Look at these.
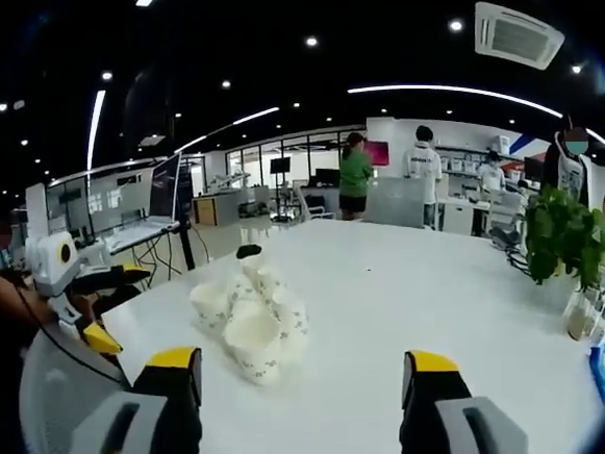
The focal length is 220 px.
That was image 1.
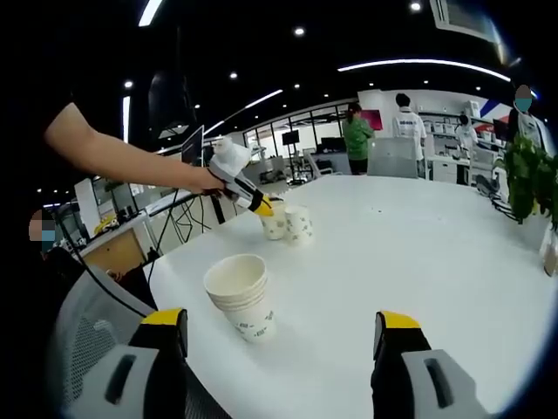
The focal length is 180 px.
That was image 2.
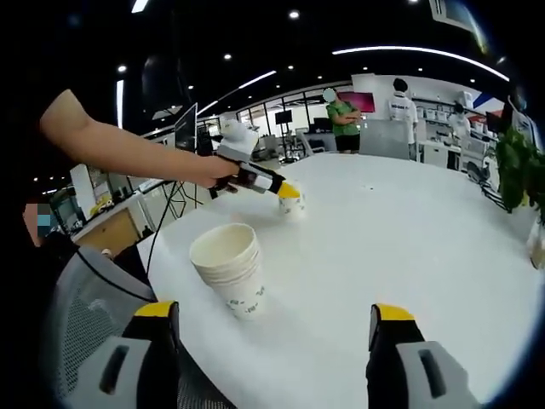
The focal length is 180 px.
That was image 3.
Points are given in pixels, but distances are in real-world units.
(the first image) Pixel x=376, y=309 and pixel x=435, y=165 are 2.120 metres apart.
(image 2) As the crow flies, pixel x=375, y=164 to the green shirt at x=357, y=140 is 0.757 metres.
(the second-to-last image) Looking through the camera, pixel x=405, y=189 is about 0.688 metres away.
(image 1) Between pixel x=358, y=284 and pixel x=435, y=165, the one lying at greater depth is pixel x=435, y=165.
